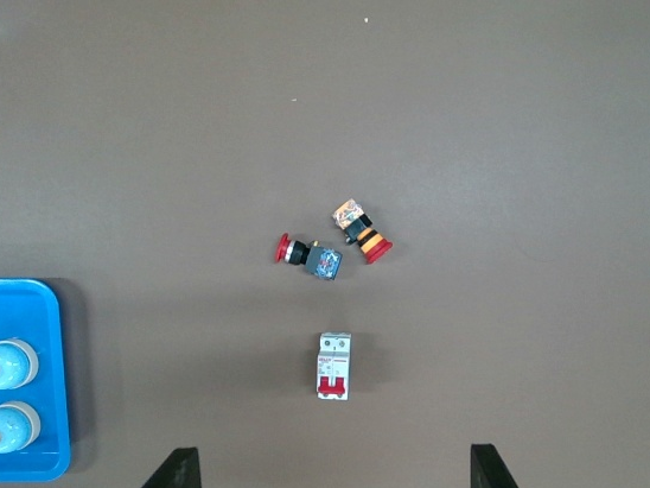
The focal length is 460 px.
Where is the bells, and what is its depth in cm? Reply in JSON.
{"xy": [7, 365], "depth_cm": 55.5}
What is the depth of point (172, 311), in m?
0.590
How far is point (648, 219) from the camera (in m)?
0.571
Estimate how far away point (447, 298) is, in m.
0.586
